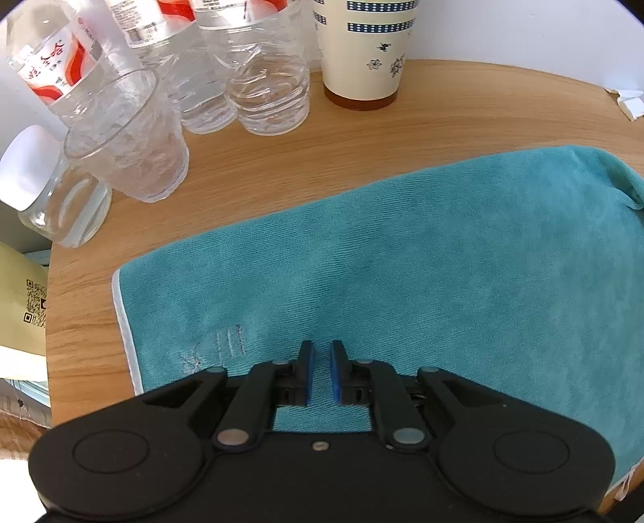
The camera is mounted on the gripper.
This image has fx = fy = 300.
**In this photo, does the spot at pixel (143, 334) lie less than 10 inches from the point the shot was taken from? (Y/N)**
Y.

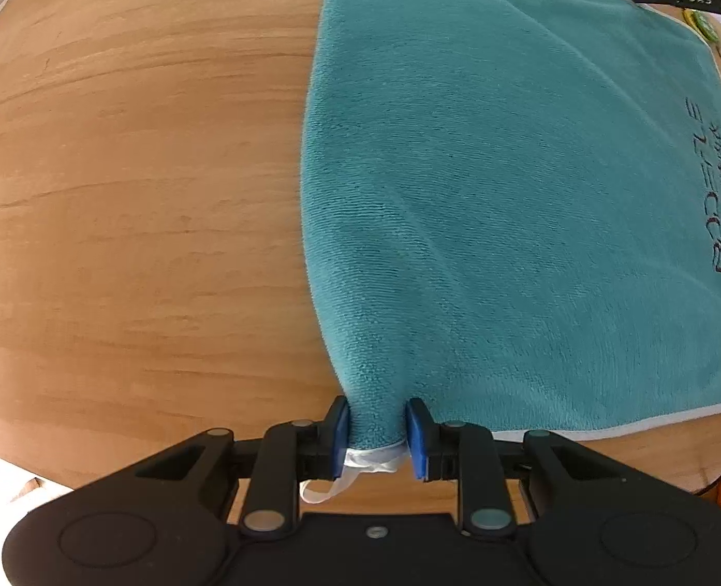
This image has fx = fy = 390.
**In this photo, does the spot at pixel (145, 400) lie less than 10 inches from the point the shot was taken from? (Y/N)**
Y.

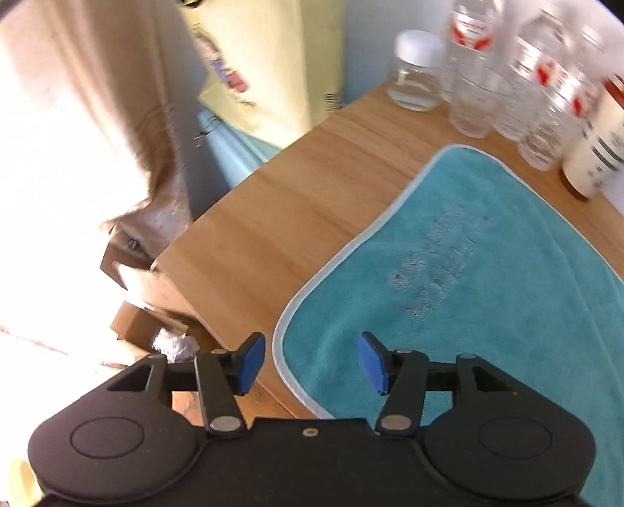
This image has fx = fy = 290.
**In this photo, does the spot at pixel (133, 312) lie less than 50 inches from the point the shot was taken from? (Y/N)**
Y.

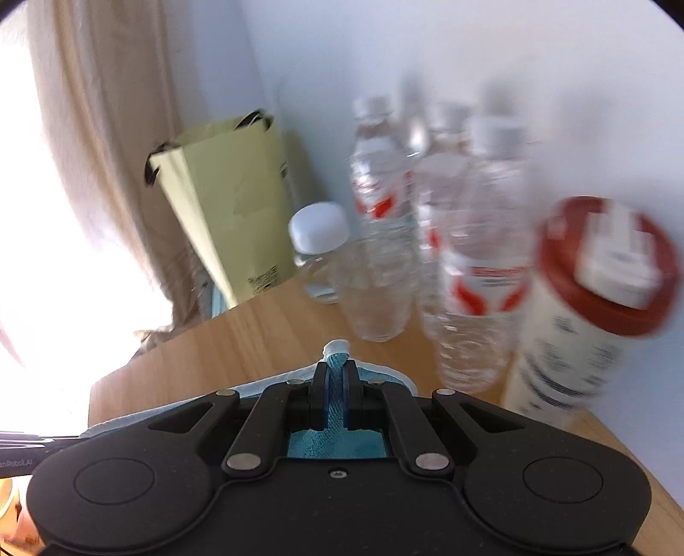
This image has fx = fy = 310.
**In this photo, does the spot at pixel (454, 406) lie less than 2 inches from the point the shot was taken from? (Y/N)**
N.

